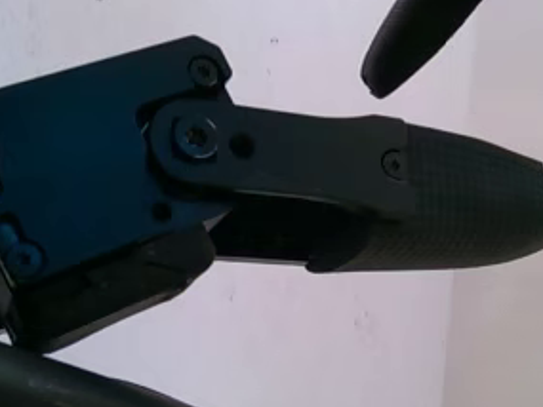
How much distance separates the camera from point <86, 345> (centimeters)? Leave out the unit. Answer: 22.3
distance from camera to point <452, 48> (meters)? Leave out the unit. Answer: 0.623
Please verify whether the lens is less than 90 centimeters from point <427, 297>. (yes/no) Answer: yes
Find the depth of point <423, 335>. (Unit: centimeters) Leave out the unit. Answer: 48.0
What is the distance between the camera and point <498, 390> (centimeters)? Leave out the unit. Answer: 65.7
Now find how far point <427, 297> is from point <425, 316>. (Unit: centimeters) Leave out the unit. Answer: 1.4
